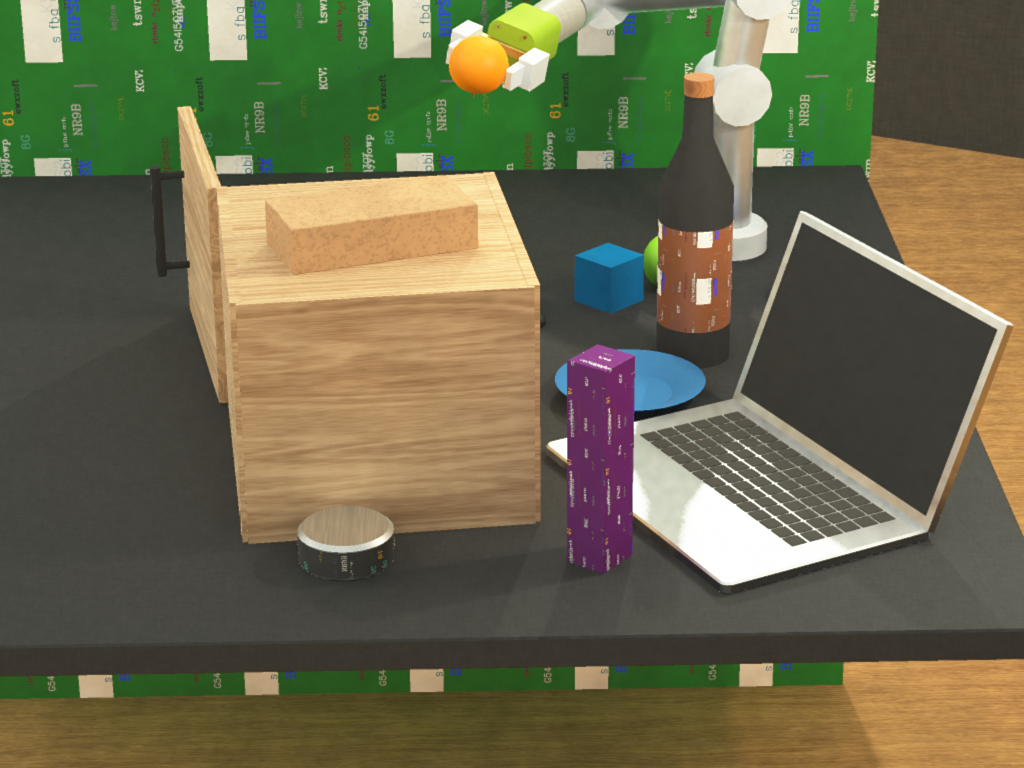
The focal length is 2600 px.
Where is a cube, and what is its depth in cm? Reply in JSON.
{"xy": [609, 277], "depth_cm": 280.4}
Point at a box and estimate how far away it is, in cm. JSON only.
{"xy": [600, 457], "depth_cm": 223.4}
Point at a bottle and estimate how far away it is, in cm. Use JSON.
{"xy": [695, 238], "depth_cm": 262.5}
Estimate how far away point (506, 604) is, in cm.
223.0
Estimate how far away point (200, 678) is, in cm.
353.6
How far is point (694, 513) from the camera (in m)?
2.36
